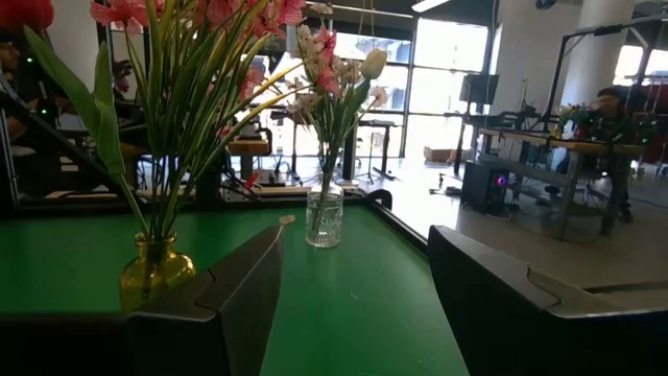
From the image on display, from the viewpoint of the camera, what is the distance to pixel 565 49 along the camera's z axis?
12.108ft

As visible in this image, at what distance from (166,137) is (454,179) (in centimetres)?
464.4

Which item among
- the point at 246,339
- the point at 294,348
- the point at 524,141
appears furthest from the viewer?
the point at 524,141

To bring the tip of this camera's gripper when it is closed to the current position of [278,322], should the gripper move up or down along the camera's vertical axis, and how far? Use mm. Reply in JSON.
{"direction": "down", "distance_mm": 139}

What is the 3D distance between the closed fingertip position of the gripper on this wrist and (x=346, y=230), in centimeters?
57.0

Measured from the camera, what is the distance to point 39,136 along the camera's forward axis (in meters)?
0.610

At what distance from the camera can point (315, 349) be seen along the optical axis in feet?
1.141

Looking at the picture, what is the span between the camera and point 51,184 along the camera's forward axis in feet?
5.300

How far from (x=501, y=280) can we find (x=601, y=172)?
3.827m

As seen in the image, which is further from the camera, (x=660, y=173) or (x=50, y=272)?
(x=660, y=173)

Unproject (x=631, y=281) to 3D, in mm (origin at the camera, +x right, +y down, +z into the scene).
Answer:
(2021, 655, 2262)

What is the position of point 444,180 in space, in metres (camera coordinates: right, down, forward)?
(1.484, -0.057, 4.504)

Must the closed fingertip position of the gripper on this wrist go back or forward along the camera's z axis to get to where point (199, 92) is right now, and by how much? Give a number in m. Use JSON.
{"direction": "forward", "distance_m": 0.167}

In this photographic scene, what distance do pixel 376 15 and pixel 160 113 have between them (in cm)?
531.8

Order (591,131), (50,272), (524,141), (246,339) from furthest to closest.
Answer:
(524,141) > (591,131) > (50,272) > (246,339)

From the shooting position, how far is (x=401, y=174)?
4866 millimetres

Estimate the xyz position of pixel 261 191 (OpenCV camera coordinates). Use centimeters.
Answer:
(-17.6, 1.8, 84.3)

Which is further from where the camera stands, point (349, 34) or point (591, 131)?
point (349, 34)

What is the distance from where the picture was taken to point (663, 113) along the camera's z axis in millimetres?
3277

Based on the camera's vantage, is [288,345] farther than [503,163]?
No

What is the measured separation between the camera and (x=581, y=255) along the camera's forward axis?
2632 mm

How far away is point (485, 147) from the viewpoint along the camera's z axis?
153.89 inches

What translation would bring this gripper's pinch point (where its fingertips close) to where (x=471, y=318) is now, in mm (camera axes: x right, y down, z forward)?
(24, 15, -25)

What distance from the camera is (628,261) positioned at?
2.565 m

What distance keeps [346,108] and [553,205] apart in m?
3.368

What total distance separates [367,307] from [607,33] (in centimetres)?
436.7

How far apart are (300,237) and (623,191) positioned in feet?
11.858
